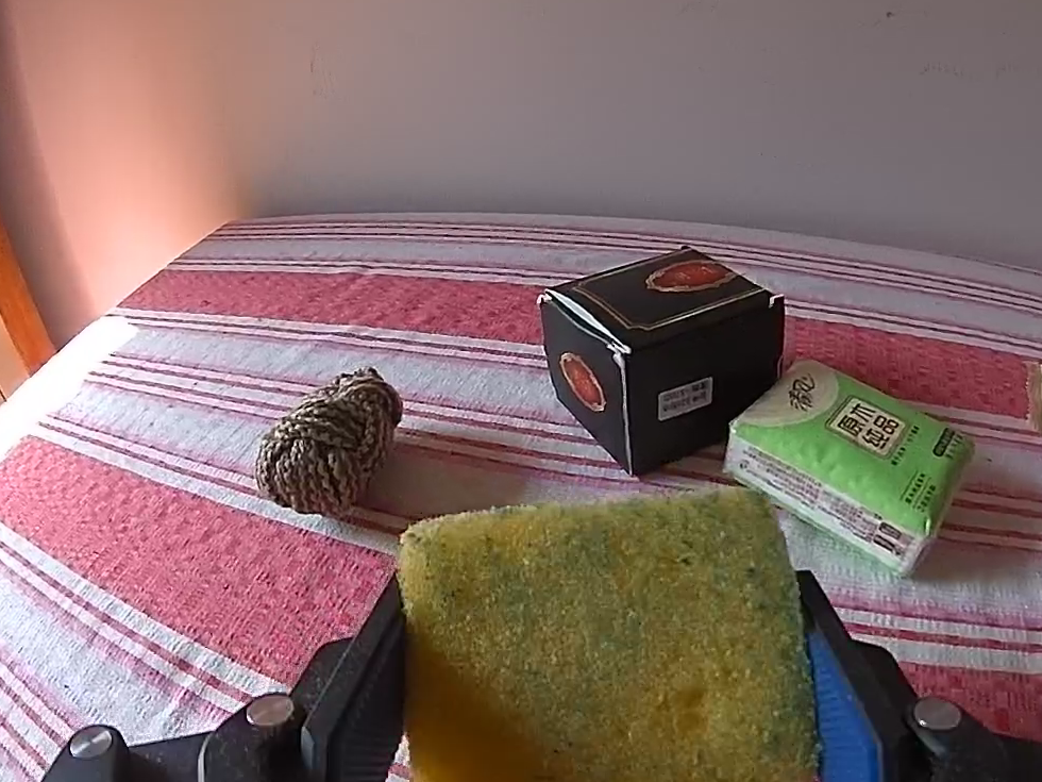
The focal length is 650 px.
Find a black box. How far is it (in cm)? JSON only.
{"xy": [662, 356], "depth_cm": 18.9}
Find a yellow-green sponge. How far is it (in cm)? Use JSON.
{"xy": [604, 660], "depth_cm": 9.4}
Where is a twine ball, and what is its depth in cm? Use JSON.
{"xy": [328, 436], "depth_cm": 18.8}
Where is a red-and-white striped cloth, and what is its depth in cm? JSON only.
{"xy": [168, 596], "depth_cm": 17.6}
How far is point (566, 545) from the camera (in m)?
0.106
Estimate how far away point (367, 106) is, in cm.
39.3
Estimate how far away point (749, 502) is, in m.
0.110
